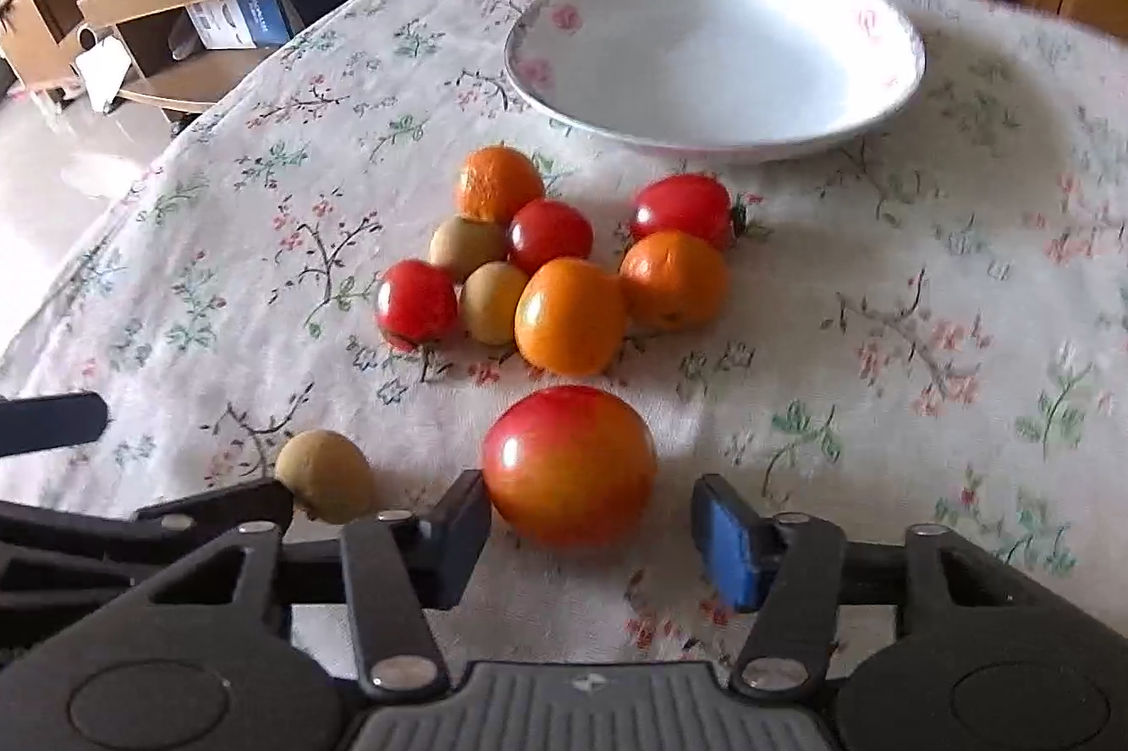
I need the width of the small orange at <674, 277>. Answer in metres. Round it.
Something like 0.03 metres.

Which is nearer to the camera, would you say: the white floral plate at <745, 56> or the small tan round fruit at <321, 464>?
The small tan round fruit.

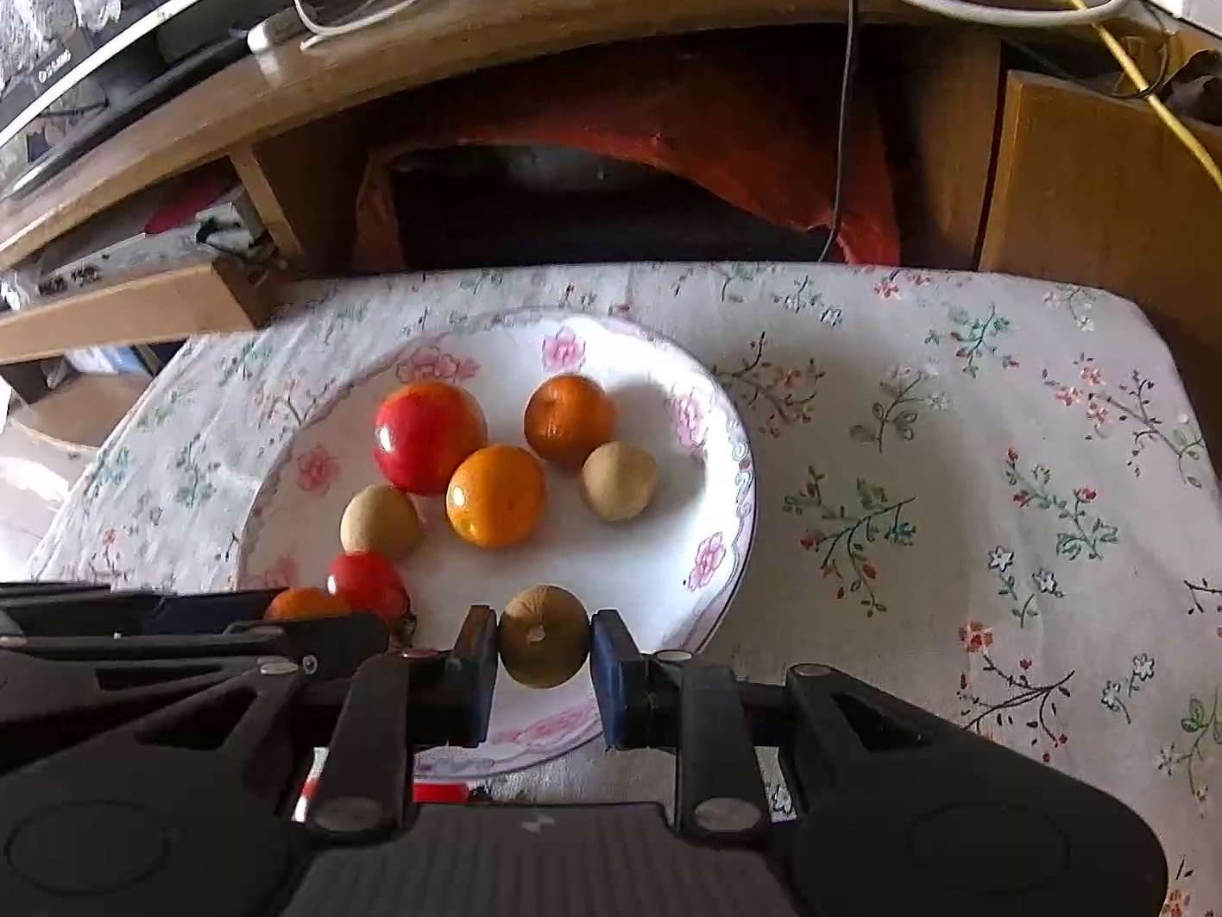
I need the width of the orange at <495, 496>. Answer in metres. Round it.
Something like 0.03 metres.

Which is nearer to the camera, would you say: the small tan round fruit at <543, 624> or the orange at <495, 496>?
The small tan round fruit.

